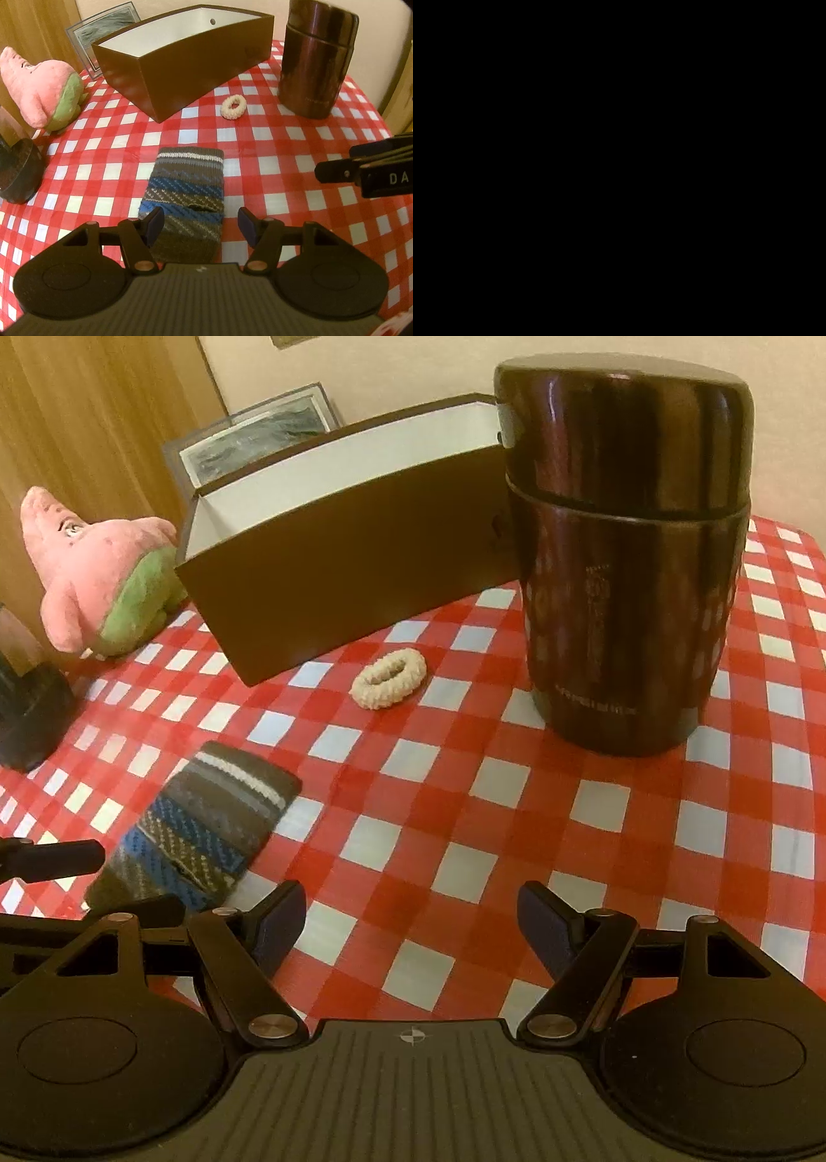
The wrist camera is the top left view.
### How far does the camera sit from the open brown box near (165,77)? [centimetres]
about 24.9 centimetres

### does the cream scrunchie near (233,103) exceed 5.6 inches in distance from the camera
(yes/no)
yes

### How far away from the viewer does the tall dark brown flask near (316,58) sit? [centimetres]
about 20.0 centimetres

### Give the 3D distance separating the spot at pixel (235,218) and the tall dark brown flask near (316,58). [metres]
about 0.233 metres

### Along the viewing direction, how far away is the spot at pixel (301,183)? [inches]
about 8.7 inches

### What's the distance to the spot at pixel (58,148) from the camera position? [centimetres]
about 29.2 centimetres

